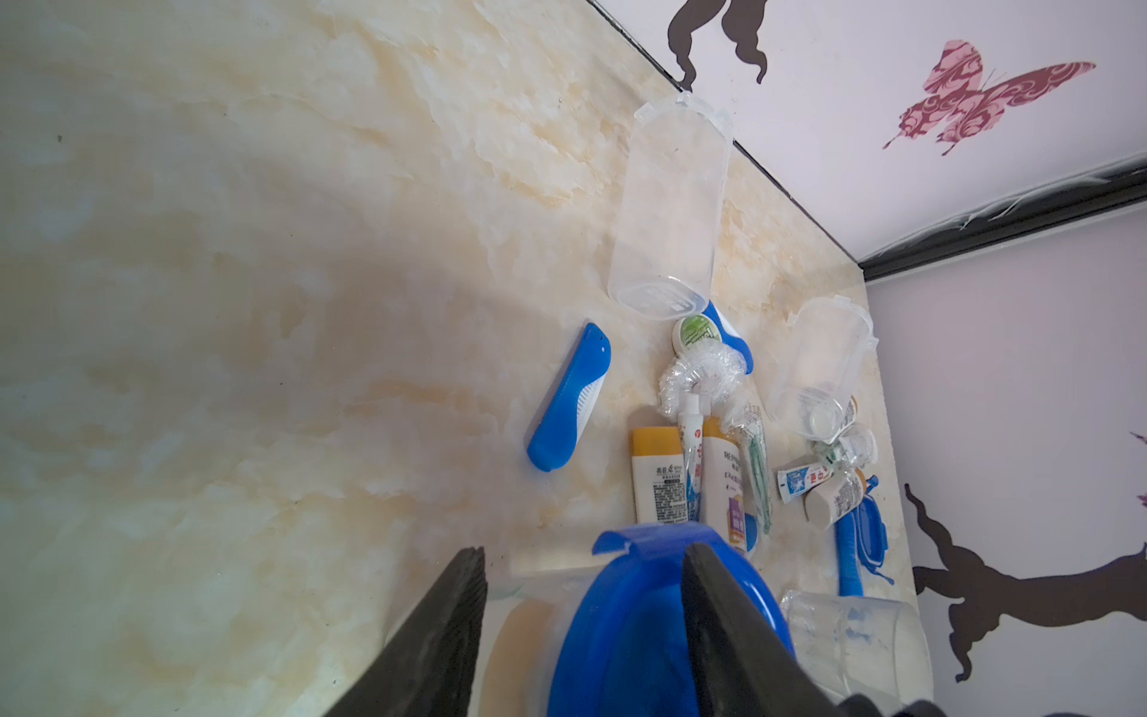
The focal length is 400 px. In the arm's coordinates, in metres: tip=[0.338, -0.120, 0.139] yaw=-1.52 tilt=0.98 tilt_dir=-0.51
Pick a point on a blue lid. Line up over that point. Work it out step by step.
Blue lid: pixel (621, 634)
Spot straight below the gripper: (579, 570)
Offset right in the picture ≈ 0.000 m
Offset up in the picture ≈ -0.009 m
Picture right, in the arm's axes = (cos(yaw), sin(yaw)) = (cos(-1.52), sin(-1.52)) = (0.051, -0.999)
Picture up, in the arm's axes = (-sin(yaw), cos(yaw)) = (0.999, 0.051)
Move = offset right × picture right + offset up × picture up = 0.000 × (0.051, -0.999) + (-0.009) × (0.999, 0.051) = (-0.009, 0.000) m
Goal = tip + move = (0.338, -0.120) + (-0.009, 0.000) = (0.329, -0.120) m
Distance to move = √((-0.009)² + 0.000²) = 0.009 m
Already lined up (within 0.02 m)? 0.009 < 0.02, so yes
